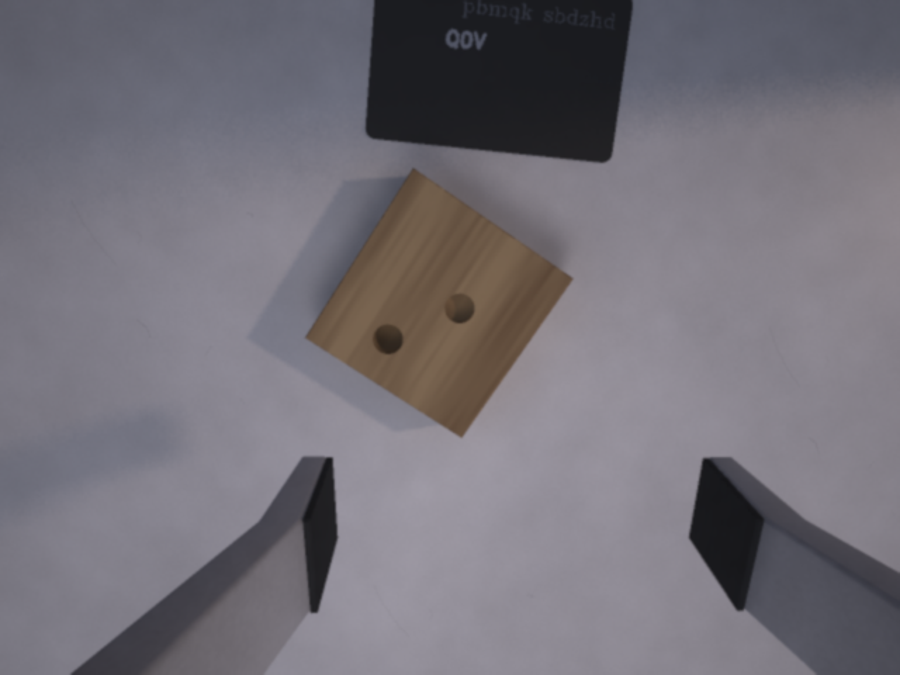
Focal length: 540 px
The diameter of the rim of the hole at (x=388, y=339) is 0.01 m.
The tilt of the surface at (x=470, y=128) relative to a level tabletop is 0°.
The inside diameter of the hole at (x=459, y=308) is 0.01 m.
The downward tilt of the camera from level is 81°.
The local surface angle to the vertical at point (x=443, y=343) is 90°.
